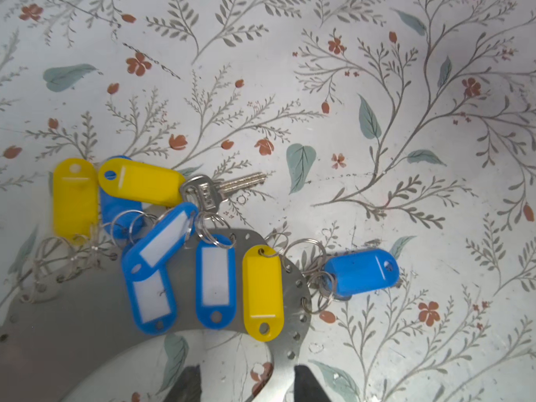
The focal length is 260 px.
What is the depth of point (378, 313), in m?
0.154
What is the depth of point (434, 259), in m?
0.164
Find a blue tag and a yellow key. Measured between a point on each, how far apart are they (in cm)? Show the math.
Blue tag: pixel (215, 259), depth ≈ 14.9 cm
Yellow key: pixel (261, 287), depth ≈ 14.6 cm
Difference across the image ≈ 3.0 cm
Depth difference = 14.9 - 14.6 = 0.3 cm
Straight-line distance = √(difference across the image² + depth difference²) = √(3.0² + 0.3²) = 3.0 cm
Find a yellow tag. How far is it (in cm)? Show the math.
Location: (75, 173)
Opposite edges: (75, 158), (75, 243)
Apparent span = 243 - 158 = 85 px
Actual span ≈ 4.7 cm
Distance from the camera = focal length · actual span / apparent span = 260 · 4.7 / 85 = 14.4 cm
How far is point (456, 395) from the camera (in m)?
0.147
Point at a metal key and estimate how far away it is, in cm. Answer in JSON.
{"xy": [210, 191], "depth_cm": 15.9}
